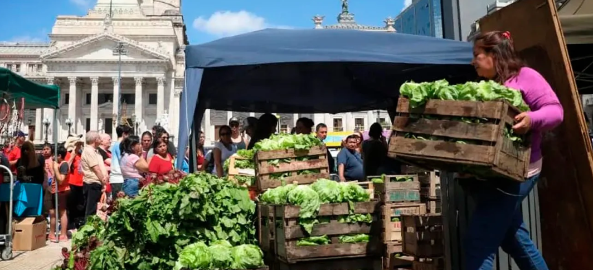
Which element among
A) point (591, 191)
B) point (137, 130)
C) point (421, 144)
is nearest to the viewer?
point (421, 144)

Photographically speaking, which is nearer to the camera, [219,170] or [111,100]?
[219,170]

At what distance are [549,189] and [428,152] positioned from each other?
179cm

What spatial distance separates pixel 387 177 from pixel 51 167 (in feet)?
28.4

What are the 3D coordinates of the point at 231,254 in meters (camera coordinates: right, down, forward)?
(-0.51, 0.92, 3.80)

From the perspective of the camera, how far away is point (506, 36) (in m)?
3.37

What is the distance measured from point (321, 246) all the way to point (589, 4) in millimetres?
5721

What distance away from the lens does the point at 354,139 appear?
8363mm

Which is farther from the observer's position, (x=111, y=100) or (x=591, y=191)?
(x=111, y=100)

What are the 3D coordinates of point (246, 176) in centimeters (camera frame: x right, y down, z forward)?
(-59, 48, 576)

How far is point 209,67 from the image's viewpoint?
5846 mm

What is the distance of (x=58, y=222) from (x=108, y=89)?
70.2 m

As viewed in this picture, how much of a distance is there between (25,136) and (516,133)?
11193 millimetres

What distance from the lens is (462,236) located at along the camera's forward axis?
3.86 meters

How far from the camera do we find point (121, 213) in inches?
174

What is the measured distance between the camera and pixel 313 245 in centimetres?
362

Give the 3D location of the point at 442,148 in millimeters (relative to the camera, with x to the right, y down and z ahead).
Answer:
(912, 85, 3113)

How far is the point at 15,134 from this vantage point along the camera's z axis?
35.7ft

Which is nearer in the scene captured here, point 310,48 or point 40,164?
point 310,48

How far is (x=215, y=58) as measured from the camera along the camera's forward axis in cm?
587

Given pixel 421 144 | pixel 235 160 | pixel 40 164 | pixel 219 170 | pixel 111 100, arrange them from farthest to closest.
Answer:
pixel 111 100
pixel 40 164
pixel 219 170
pixel 235 160
pixel 421 144

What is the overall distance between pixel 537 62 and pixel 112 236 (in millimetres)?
4075

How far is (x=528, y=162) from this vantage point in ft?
10.4
